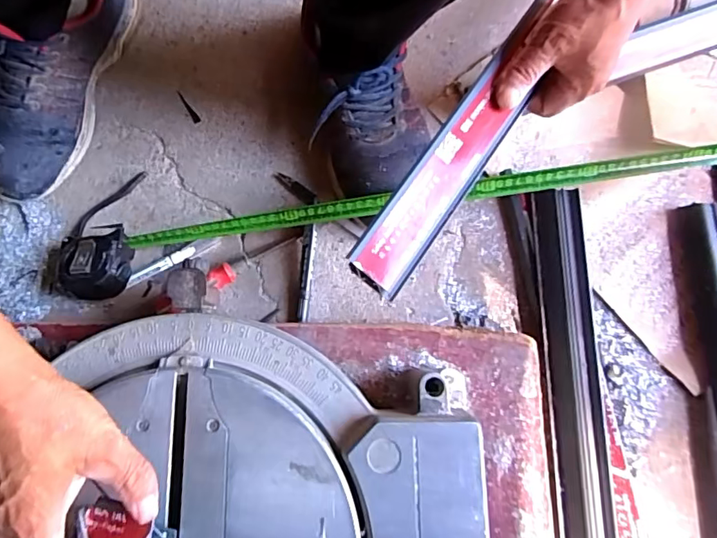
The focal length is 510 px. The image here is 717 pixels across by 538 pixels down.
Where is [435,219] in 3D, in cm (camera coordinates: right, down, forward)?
(6.0, -4.1, 41.9)

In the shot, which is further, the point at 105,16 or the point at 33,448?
the point at 105,16

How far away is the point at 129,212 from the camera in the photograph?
0.545 meters

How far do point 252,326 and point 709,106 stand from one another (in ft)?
1.821

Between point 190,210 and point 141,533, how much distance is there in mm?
309

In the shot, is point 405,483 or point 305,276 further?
point 305,276

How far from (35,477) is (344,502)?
0.215m

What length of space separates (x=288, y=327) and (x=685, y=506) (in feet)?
1.334

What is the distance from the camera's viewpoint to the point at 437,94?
58.6 centimetres

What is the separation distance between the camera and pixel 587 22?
1.341ft

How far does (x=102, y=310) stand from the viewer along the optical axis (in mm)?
525

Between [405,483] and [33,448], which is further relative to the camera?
[405,483]

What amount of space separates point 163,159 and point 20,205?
16.2cm

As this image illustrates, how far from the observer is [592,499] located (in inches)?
19.33

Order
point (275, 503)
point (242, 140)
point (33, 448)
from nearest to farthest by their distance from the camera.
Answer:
1. point (33, 448)
2. point (275, 503)
3. point (242, 140)

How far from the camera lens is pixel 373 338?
50.2 centimetres

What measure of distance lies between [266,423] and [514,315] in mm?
278

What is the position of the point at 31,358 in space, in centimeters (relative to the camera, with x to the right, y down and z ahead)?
(-20.5, 5.5, 31.2)

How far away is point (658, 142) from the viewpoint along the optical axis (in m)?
0.560

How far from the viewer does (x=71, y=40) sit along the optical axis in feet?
1.614

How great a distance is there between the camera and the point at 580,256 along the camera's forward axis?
1.729 feet

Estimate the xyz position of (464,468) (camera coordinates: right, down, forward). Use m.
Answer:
(0.079, 0.152, 0.415)

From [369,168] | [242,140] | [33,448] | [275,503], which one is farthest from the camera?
[242,140]
